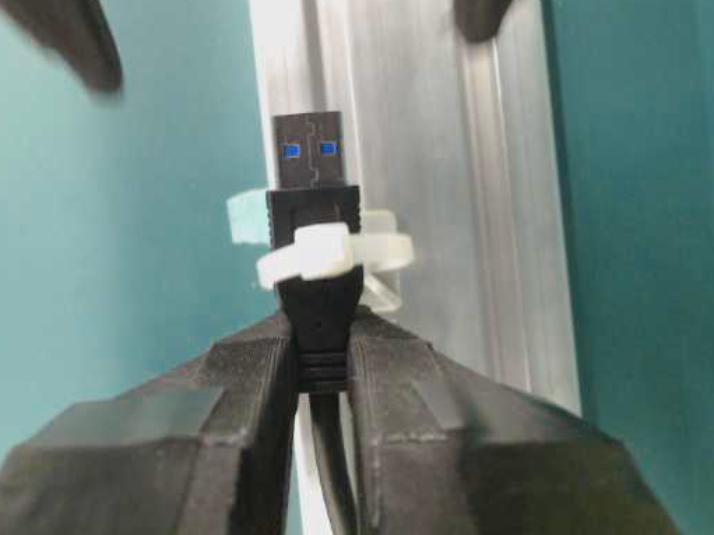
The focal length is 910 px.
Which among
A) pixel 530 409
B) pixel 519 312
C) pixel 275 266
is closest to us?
pixel 530 409

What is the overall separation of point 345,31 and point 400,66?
0.014m

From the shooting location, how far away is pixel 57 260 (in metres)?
0.213

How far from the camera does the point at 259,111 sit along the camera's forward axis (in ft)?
0.707

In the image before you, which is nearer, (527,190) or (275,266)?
(275,266)

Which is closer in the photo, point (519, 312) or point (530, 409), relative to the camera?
point (530, 409)

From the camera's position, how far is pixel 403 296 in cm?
18.9

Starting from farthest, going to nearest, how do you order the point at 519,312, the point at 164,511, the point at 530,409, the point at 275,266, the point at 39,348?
the point at 39,348 → the point at 519,312 → the point at 275,266 → the point at 530,409 → the point at 164,511

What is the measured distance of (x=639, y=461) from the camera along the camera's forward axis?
214 mm

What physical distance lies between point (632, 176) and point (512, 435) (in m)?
0.141

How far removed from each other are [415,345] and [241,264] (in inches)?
3.73

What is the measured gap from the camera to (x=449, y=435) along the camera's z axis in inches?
3.59

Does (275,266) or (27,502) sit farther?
(275,266)

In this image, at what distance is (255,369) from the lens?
4.56 inches

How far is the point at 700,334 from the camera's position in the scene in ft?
0.708

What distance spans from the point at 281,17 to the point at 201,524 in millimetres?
137

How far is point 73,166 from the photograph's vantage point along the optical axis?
0.214 m

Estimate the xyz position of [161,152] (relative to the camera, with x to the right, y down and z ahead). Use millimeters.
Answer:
(-46, -27, 215)

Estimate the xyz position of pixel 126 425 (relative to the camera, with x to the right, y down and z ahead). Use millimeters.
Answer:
(-24, 16, 93)

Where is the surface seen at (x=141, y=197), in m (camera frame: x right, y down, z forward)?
(-0.051, -0.016, 0.214)

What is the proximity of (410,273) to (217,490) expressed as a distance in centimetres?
10.9

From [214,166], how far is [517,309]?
0.079 m

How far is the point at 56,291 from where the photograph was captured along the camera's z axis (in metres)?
0.213
